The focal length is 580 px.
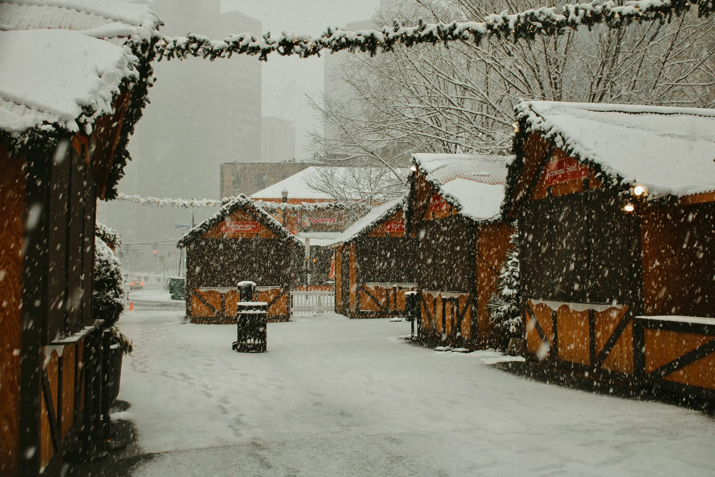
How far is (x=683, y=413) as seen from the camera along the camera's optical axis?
7.21 meters

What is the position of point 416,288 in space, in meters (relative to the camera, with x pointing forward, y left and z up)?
(17.22, -1.76, -1.47)

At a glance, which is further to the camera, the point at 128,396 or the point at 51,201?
the point at 128,396

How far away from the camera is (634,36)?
16.6 m

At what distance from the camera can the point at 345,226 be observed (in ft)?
138

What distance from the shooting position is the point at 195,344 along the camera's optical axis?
1448cm

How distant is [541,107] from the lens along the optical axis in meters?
9.79

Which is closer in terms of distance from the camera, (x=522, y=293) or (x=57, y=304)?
(x=57, y=304)

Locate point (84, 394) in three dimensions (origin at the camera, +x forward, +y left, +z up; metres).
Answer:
(6.46, 3.04, -1.74)

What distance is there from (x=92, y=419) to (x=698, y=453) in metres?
6.04

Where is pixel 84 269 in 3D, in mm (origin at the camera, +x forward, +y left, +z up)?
(6258, 2941, -334)

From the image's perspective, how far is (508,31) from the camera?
20.7 feet

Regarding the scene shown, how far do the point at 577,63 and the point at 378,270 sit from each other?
1022 cm

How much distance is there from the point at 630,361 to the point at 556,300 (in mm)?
1774

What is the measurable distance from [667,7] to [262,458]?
622 cm

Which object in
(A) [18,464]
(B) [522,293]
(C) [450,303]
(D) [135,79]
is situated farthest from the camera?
(C) [450,303]

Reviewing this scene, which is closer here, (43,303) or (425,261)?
(43,303)

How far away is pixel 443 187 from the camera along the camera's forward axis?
13797 millimetres

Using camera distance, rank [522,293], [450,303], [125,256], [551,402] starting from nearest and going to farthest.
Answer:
[551,402], [522,293], [450,303], [125,256]

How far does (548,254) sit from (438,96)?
943cm

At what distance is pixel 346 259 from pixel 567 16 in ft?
57.9

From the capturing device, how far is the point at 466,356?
12344 mm

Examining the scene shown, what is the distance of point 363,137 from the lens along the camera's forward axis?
66.9ft
